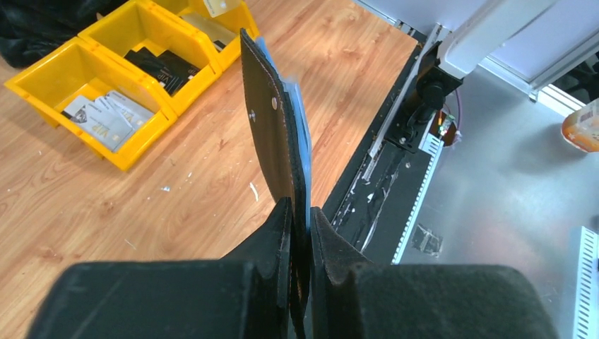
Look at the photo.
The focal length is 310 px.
From this vantage point, how far off is the spot at (x=436, y=21)? In m, please. Leave out the unit.

0.780

Which is at less depth: the spot at (x=236, y=96) or the spot at (x=581, y=114)?

spot at (x=236, y=96)

how far apart the spot at (x=487, y=27) and the spot at (x=581, y=114)
In m, please. Leave out the unit.

0.462

With the spot at (x=527, y=253) as zero, what's the depth of the spot at (x=487, y=84)? In m, please. Leave out the unit.

0.165

